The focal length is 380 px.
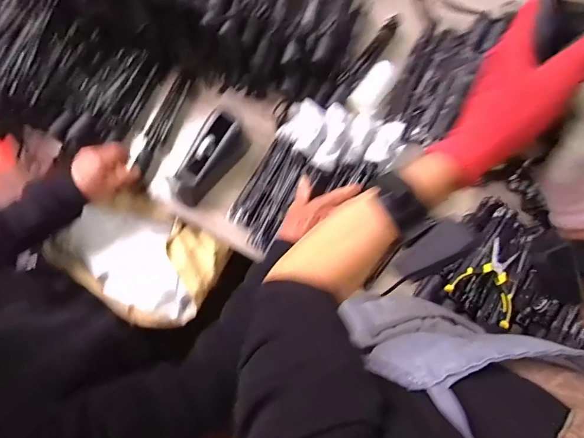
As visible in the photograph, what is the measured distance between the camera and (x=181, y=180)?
739 millimetres

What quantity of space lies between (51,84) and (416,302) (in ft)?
2.54

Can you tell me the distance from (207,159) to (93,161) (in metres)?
0.20

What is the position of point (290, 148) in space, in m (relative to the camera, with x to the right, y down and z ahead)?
(-0.004, -0.139, 0.758)

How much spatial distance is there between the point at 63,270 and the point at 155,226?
200mm

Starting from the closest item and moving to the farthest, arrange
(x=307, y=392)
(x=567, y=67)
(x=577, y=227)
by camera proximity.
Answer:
(x=307, y=392)
(x=567, y=67)
(x=577, y=227)

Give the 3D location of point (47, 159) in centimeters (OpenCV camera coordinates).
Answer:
(-50.4, -12.3, 79.3)

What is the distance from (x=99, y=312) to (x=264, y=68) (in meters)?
0.57

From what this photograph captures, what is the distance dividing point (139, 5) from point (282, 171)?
367 millimetres

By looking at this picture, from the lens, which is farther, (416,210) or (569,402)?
(416,210)

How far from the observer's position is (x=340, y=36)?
0.77 m

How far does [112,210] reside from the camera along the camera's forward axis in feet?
2.57

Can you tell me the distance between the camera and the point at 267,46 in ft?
2.46

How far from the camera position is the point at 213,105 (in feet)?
2.65

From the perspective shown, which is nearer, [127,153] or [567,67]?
[567,67]

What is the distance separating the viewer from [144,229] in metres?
0.79

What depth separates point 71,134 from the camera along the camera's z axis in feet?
2.44

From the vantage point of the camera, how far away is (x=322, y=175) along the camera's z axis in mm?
673

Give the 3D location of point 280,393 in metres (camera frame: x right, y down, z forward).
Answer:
(-0.007, 0.107, 0.235)

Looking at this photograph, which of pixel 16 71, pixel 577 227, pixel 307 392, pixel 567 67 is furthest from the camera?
pixel 16 71

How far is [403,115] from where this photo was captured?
0.84m

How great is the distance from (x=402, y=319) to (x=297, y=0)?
647 millimetres

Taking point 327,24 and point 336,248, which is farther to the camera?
point 327,24
